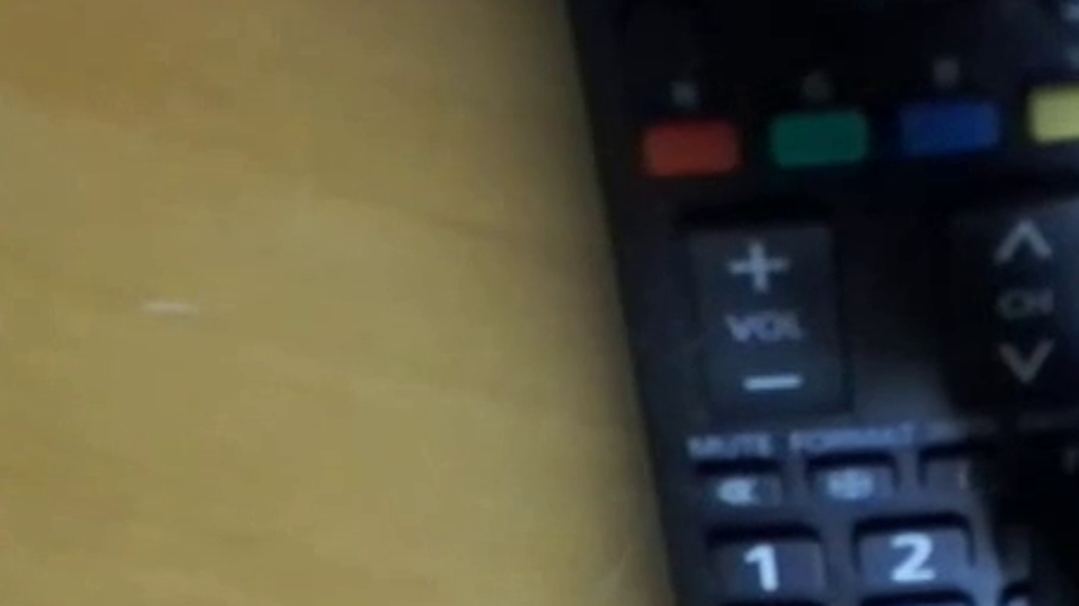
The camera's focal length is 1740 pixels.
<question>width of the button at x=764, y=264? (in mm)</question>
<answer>13 millimeters</answer>
